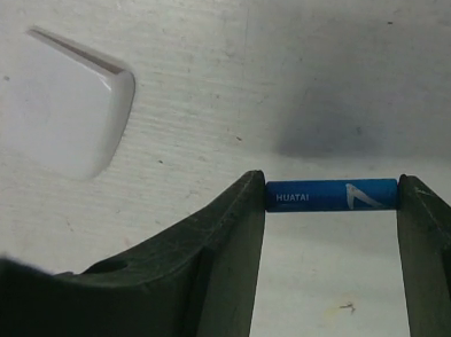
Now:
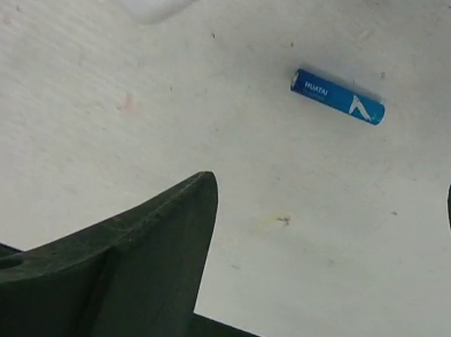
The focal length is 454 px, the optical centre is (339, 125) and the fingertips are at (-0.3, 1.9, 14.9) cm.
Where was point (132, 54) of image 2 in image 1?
[104, 205]
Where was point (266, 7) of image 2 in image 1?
[190, 114]
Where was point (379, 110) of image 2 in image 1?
[387, 187]
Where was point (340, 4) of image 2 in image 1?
[260, 77]
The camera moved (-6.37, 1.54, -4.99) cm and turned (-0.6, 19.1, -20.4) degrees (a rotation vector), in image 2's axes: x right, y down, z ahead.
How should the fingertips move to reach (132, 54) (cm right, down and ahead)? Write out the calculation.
In image 1: (104, 205)
Lens distortion: small
Corrected for the turn = (104, 205) rotated by (0.6, -19.1, 20.4) degrees = (-154, 78)
Disparity in x = -154 - 132 = -286 px
Pixels from centre = -154 - 339 = -493 px
Depth = (focal length * move right - pixels from centre * move ahead) / disparity = (454 * (-6.37) - (-493) * (-4.99)) / (-286) = (-2891.98 - 2460.07) / (-286) = -5352.05 / (-286) = 18.7 cm
Right of the camera = (x - centre x) * depth / focal length = (132 - 339) * 18.7 / 454 = -8.5 cm
Down from the camera = (y - centre y) * depth / focal length = (54 - 125) * 18.7 / 454 = -2.9 cm
Offset = (right, down, depth) - fingertips = (-8.5, -2.9, 18.7) - (-0.3, 1.9, 14.9) = (-8.2, -4.8, 3.8) cm
Between the fingers? no
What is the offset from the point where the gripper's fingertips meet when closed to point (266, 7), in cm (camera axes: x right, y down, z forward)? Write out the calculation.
In image 1: (190, 114)
Lens distortion: small
Corrected for the turn = (190, 114) rotated by (0.6, -19.1, 20.4) degrees = (15, 16)
Disparity in x = 15 - 266 = -251 px
Pixels from centre = 15 - 339 = -324 px
Depth = (focal length * move right - pixels from centre * move ahead) / disparity = (454 * (-6.37) - (-324) * (-4.99)) / (-251) = (-2891.98 - 1616.76) / (-251) = -4508.74 / (-251) = 18.0 cm
Right of the camera = (x - centre x) * depth / focal length = (266 - 339) * 18.0 / 454 = -2.9 cm
Down from the camera = (y - centre y) * depth / focal length = (7 - 125) * 18.0 / 454 = -4.7 cm
Offset = (right, down, depth) - fingertips = (-2.9, -4.7, 18.0) - (-0.3, 1.9, 14.9) = (-2.6, -6.6, 3.1) cm
Between the fingers? no
